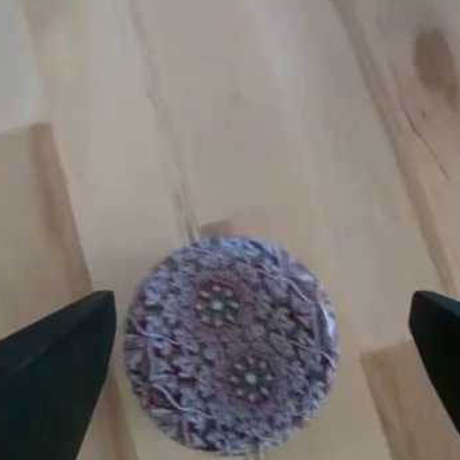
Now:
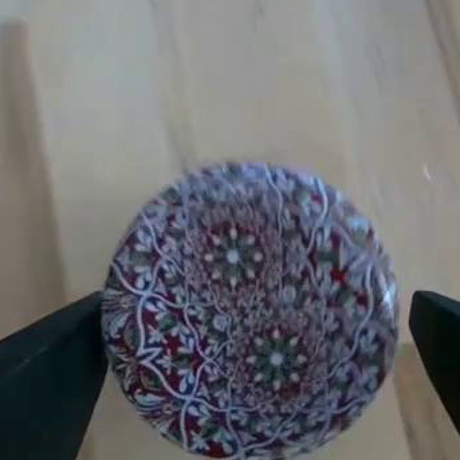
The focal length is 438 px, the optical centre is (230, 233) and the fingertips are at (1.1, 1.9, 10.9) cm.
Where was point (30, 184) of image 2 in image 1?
[65, 251]
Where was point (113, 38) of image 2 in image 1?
[122, 126]
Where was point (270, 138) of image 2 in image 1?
[255, 194]
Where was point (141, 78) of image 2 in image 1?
[147, 155]
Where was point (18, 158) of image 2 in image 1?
[53, 231]
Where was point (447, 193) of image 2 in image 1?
[394, 228]
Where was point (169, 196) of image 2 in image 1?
[169, 263]
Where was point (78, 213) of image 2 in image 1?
[106, 271]
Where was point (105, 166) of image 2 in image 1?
[124, 230]
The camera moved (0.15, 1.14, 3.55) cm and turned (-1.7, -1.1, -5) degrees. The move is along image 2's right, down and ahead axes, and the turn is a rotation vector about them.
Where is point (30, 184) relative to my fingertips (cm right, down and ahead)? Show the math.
Match in image 1: (65, 251)
Lens distortion: small
Corrected for the turn = (65, 251) rotated by (1.7, 1.1, 5) degrees = (74, 224)
Disparity in x = 74 - 30 = 44 px
Pixels from centre = 74 - 230 = -156 px
Depth = (focal length × move right - pixels from centre × move ahead) / disparity = (438 × 0.15 - (-156) × 3.55) / 44 = (65.7 - (-553.8)) / 44 = 619.5 / 44 = 14.1 cm
Right of the camera = (x - centre x) × depth / focal length = (30 - 230) × 14.1 / 438 = -6.4 cm
Down from the camera = (y - centre y) × depth / focal length = (184 - 233) × 14.1 / 438 = -1.6 cm
Offset = (right, down, depth) - fingertips = (-6.4, -1.6, 14.1) - (1.1, 1.9, 10.9) = (-7.5, -3.5, 3.2) cm
If I closed now, would that point be between the fingertips? no
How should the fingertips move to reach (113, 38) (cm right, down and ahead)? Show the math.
Match in image 1: (122, 126)
Lens distortion: small
Corrected for the turn = (122, 126) rotated by (1.7, 1.1, 5) degrees = (140, 104)
Disparity in y = 104 - 38 = 66 px
Pixels from centre = 104 - 233 = -129 px
Depth = (focal length × move down - pixels from centre × move ahead) / disparity = (438 × 1.14 - (-129) × 3.55) / 66 = (499.32 - (-457.95)) / 66 = 957.27 / 66 = 14.5 cm
Right of the camera = (x - centre x) × depth / focal length = (113 - 230) × 14.5 / 438 = -3.9 cm
Down from the camera = (y - centre y) × depth / focal length = (38 - 233) × 14.5 / 438 = -6.5 cm
Offset = (right, down, depth) - fingertips = (-3.9, -6.5, 14.5) - (1.1, 1.9, 10.9) = (-5.0, -8.4, 3.6) cm
If I closed now, would that point be between the fingertips? no
